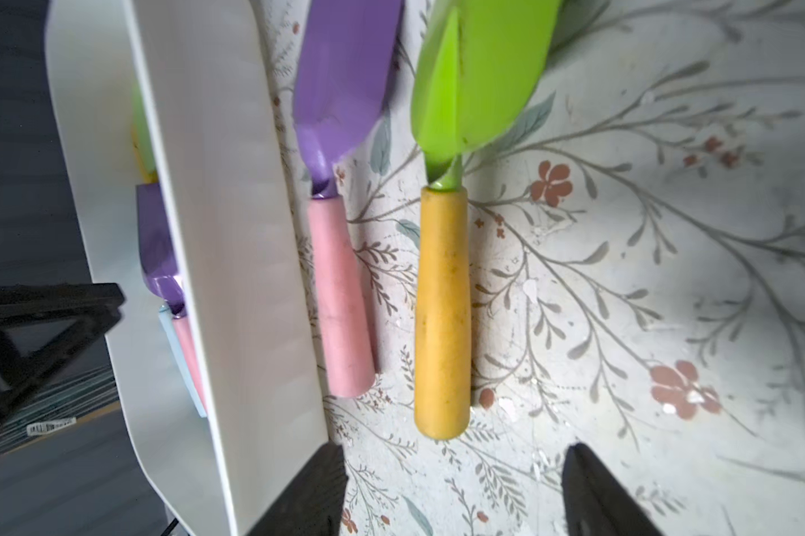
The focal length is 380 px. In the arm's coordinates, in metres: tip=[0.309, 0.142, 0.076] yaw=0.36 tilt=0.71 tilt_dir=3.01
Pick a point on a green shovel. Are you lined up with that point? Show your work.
Green shovel: pixel (443, 298)
Spot straight below the gripper: (563, 368)
Gap right in the image ≈ -0.036 m
Gap up in the image ≈ 0.025 m
Image right, in the arm's axes = (cos(yaw), sin(yaw)) = (cos(0.36), sin(0.36)) = (0.936, 0.352)
Image up, in the arm's axes = (-sin(yaw), cos(yaw)) = (-0.352, 0.936)
Move = gap right · image right + gap up · image up = -0.036 · (0.936, 0.352) + 0.025 · (-0.352, 0.936) = (-0.042, 0.011) m
New position = tip + move = (0.309, 0.142) + (-0.042, 0.011) = (0.267, 0.153) m
Distance to move = √((-0.042)² + 0.011²) = 0.043 m
Lined up (within 0.02 m)? 0.043 ≥ 0.02, so no
